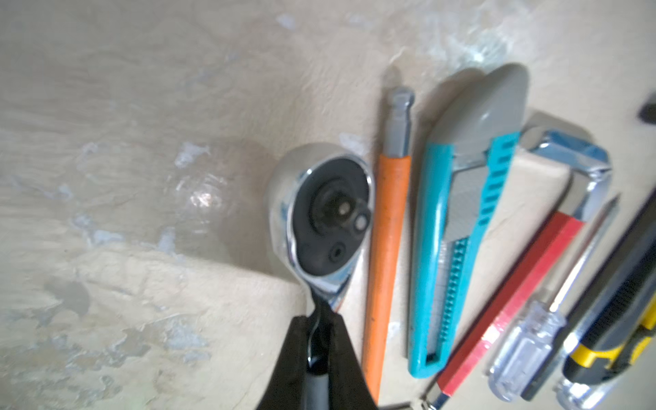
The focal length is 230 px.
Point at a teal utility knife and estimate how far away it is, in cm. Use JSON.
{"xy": [475, 135], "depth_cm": 7.7}
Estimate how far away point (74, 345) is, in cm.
10.8
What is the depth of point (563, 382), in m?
0.191
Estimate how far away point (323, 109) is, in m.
0.081
